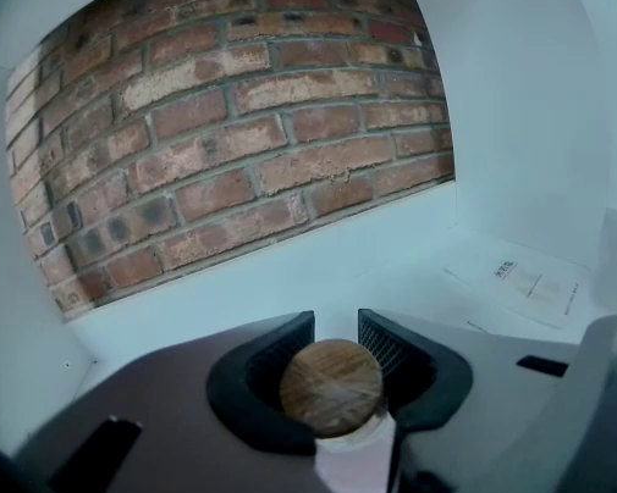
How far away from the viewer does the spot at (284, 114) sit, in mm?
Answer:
It's roughly 224 mm from the lens.
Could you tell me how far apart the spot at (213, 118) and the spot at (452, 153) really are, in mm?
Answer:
479 mm
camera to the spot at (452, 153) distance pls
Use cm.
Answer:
Maybe 31.4 cm.
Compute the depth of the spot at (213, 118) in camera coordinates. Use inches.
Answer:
The spot at (213, 118) sits about 8.0 in away.
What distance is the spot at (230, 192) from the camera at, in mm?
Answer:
The camera is 247 mm from the spot at (230, 192).
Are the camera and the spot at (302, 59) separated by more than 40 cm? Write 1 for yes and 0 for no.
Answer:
0
